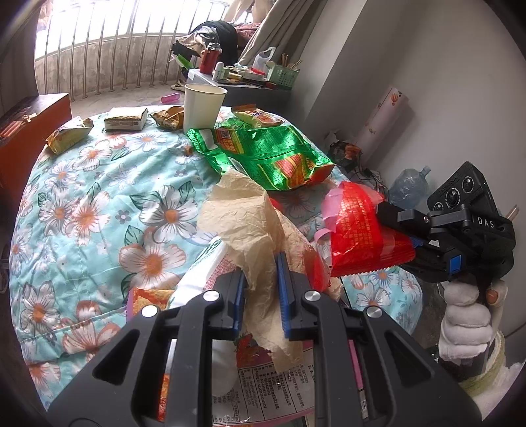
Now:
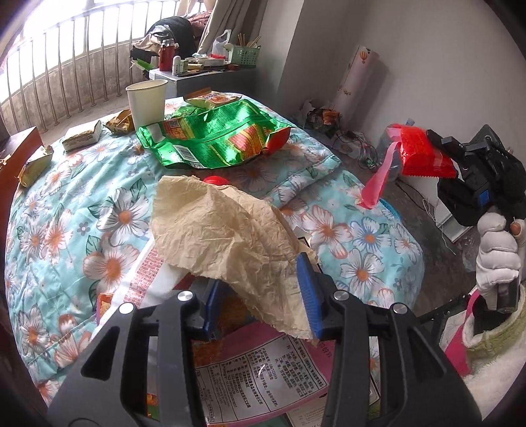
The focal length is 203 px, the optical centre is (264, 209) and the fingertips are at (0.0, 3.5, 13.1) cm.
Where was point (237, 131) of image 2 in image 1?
[283, 157]
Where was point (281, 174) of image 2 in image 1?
[318, 206]
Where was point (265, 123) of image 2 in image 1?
[308, 154]
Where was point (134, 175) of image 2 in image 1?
[183, 176]
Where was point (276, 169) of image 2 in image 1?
[314, 200]
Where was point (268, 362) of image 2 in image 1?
[301, 368]
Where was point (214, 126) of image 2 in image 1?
[262, 146]
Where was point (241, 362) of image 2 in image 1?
[274, 368]
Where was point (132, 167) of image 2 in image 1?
[181, 167]
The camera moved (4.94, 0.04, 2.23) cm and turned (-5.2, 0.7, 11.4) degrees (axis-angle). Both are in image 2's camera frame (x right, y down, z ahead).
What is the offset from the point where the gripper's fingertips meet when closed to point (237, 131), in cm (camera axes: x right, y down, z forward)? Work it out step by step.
Match in image 1: (283, 157)
Lens distortion: too large to triangulate
Depth ≈ 29.5 cm
Right of the camera ≈ -4.3 cm
Down from the camera ≈ -11.9 cm
Offset = (right, down, depth) - fingertips = (-4.3, -11.9, 29.5) - (0.0, 3.5, 13.1) = (-4.3, -15.4, 16.4) cm
If I closed now, would that point be between the fingertips? no
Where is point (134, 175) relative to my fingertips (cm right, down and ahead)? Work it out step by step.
Match in image 1: (183, 176)
Lens distortion: too large to triangulate
Depth ≈ 21.8 cm
Right of the camera ≈ -16.6 cm
Down from the camera ≈ -4.3 cm
Offset = (right, down, depth) - fingertips = (-16.6, -4.3, 21.8) - (0.0, 3.5, 13.1) = (-16.6, -7.8, 8.7) cm
If I closed now, would that point be between the fingertips? no
